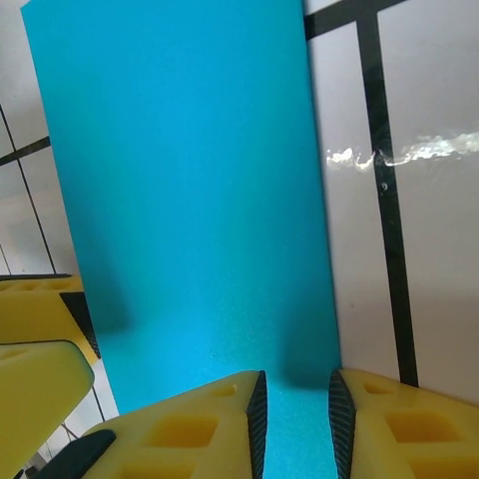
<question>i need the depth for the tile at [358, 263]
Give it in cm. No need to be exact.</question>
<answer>Approx. 8 cm.</answer>
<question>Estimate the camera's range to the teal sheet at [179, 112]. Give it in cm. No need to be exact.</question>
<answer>Approx. 10 cm.</answer>
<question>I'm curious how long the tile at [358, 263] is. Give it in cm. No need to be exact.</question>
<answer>Approx. 7 cm.</answer>
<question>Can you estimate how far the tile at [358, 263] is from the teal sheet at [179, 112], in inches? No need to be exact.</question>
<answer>Approx. 2 in.</answer>
